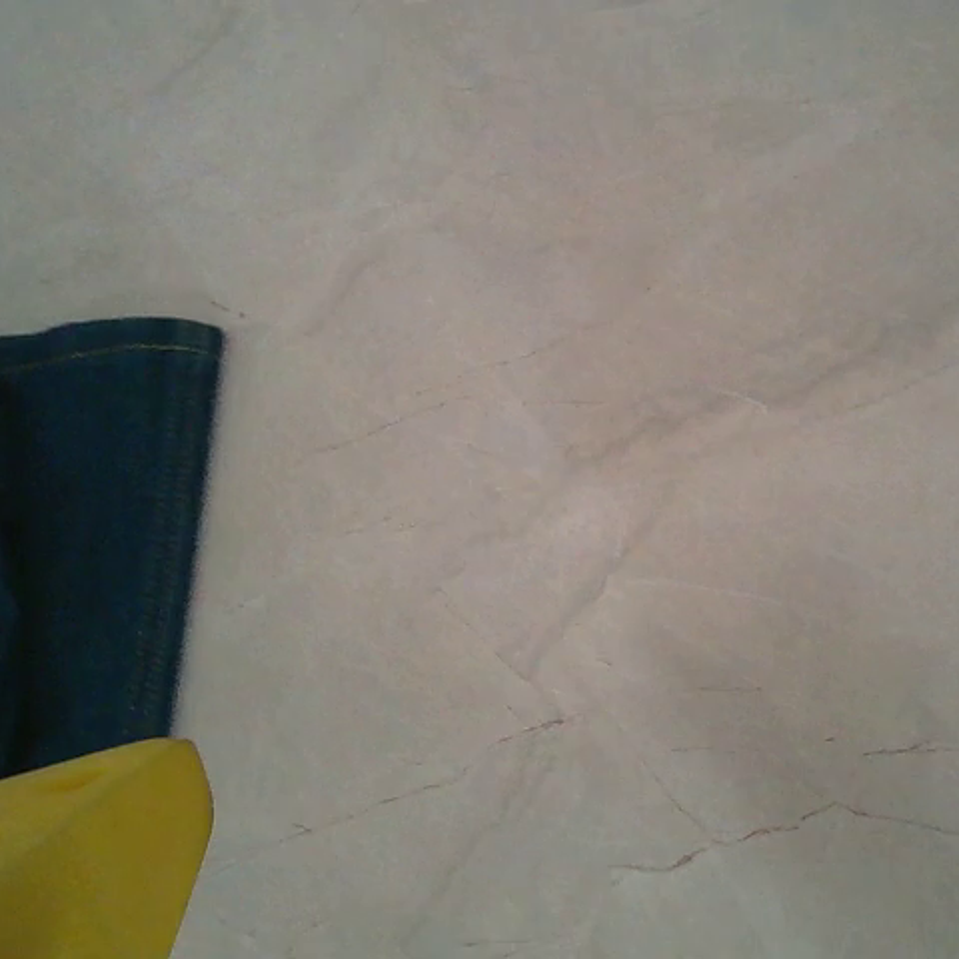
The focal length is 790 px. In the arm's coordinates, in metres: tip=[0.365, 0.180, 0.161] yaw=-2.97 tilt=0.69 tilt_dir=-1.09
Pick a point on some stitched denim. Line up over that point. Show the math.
Stitched denim: at (82, 420)
Where the gripper would land: (716, 692)
Gap right in the picture ~ -0.235 m
Gap up in the picture ~ 0.100 m
Picture right, in the arm's axes = (cos(yaw), sin(yaw)) = (cos(-2.97), sin(-2.97)) = (-0.985, -0.171)
Picture up, in the arm's axes = (-sin(yaw), cos(yaw)) = (0.171, -0.985)
Move = gap right * picture right + gap up * picture up = -0.235 * (-0.985, -0.171) + 0.100 * (0.171, -0.985) = (0.249, -0.058) m
New position = tip + move = (0.365, 0.180) + (0.249, -0.058) = (0.614, 0.122) m
Length of the move = sqrt(0.249**2 + (-0.058)**2) = 0.256 m
Lined up before the move (within 0.02 m)? 0.256 >= 0.02, so no
